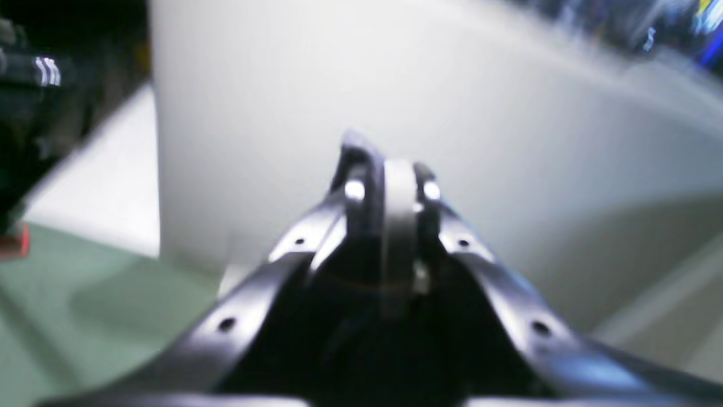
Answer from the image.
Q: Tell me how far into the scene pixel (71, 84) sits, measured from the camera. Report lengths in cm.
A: 67.8cm
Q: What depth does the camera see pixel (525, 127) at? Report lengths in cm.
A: 40.2cm
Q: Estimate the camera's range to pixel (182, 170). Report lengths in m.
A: 0.478m
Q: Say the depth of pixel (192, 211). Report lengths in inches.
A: 20.5in
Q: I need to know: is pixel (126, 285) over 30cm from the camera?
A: yes
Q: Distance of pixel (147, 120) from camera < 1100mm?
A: yes
